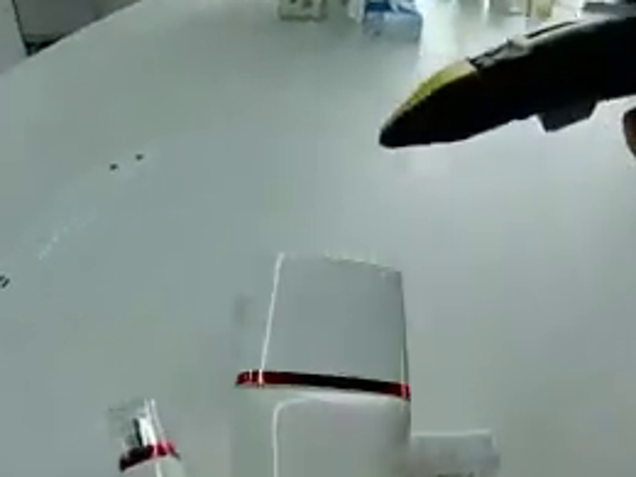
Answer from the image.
Q1. which one is more distant the point at (194, 1) or the point at (465, 402)
A1. The point at (194, 1) is the more distant one.

Q2. Camera-to-small bottle located at (145, 465) range? (Unit: centimeters) A rough figure will do.
A2. I'd say 27 cm.

Q3. Determine whether the point at (358, 72) is located at a distance greater than 200 cm from the camera. (Y/N)
A3. N

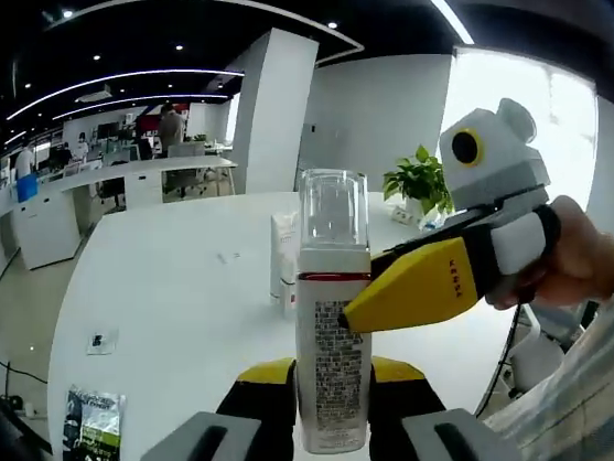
Q4. which one is more distant the point at (343, 141) or the potted plant located at (420, 183)
A4. The point at (343, 141) is the more distant one.

Q5. Camera-to-point at (206, 105) range? (Unit: centimeters) A rough figure will do.
A5. I'd say 528 cm.

Q6. Determine whether the white pump bottle located at (334, 338) is located at a distance greater than 20 cm from the camera. (Y/N)
A6. N

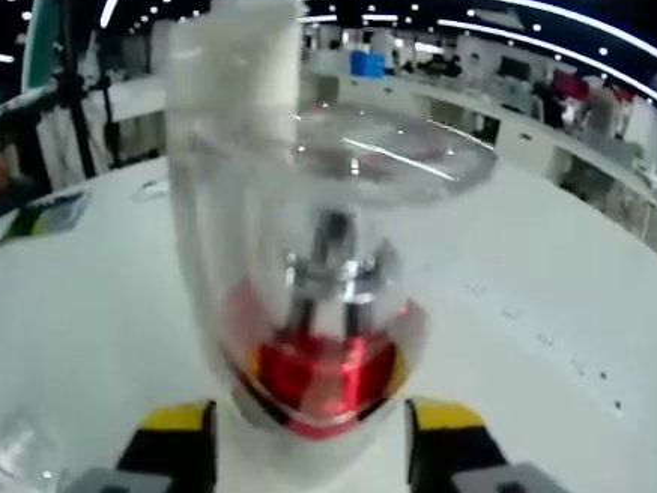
Q7. which one is more distant the white table located at (554, 341) or the point at (549, 411)
A7. The white table located at (554, 341) is the more distant one.

Q8. Camera-to-point at (293, 5) range? (Unit: centimeters) A rough figure will do.
A8. I'd say 5 cm.

Q9. Determine whether the point at (275, 444) is located at a distance greater than 35 cm from the camera. (Y/N)
A9. N

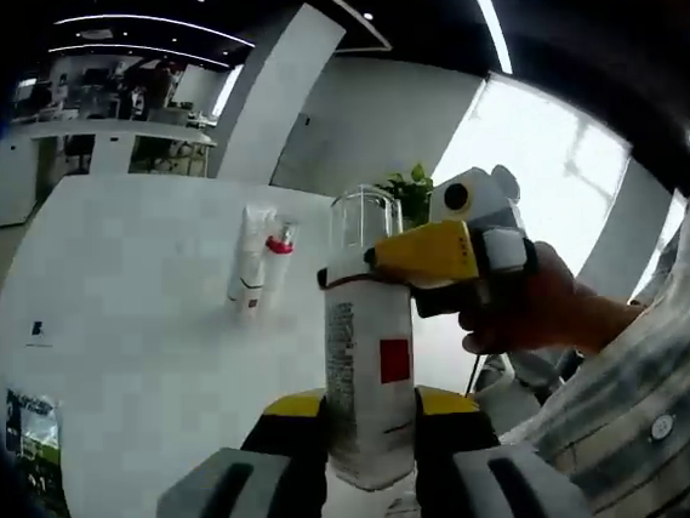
Q10. which one is more distant the potted plant located at (406, 191) or the point at (201, 454)
A10. The potted plant located at (406, 191) is the more distant one.

Q11. Camera-to-point at (317, 354) range? (Unit: centimeters) A rough figure will do.
A11. I'd say 38 cm.

Q12. Determine whether the point at (256, 175) is located at a distance greater than 500 cm from the camera. (Y/N)
A12. N

